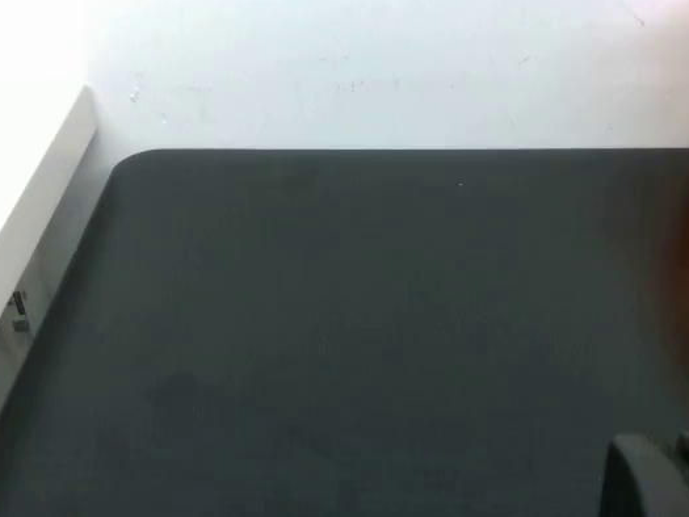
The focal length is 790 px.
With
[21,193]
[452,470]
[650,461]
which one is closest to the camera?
[650,461]

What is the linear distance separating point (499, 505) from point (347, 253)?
0.179 m

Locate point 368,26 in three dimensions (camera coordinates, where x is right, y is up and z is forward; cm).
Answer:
(1.5, 14.4, 50.0)

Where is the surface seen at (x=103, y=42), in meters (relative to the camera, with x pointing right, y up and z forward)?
(-0.153, 0.137, 0.515)

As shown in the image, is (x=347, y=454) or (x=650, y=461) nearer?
(x=650, y=461)

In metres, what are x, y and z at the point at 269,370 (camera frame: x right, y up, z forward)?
(-0.036, -0.054, 0.379)

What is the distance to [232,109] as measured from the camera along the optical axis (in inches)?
21.11

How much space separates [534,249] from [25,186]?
285 millimetres

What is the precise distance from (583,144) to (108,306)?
12.86 inches

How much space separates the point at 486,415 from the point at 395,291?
9.4 centimetres

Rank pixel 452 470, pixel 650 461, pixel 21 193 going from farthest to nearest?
1. pixel 21 193
2. pixel 452 470
3. pixel 650 461

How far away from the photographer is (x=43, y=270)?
50.9 centimetres

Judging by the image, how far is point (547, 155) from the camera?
53.2 centimetres

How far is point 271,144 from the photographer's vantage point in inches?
21.65

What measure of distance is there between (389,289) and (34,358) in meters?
0.182

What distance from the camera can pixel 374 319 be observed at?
0.408 metres

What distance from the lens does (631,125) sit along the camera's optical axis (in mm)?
530

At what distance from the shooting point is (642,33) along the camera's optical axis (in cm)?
49.6

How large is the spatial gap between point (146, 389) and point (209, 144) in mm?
228

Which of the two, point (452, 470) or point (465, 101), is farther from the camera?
point (465, 101)

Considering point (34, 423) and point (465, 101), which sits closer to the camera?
point (34, 423)

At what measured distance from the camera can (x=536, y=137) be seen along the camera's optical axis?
539mm

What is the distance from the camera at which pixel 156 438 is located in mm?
348
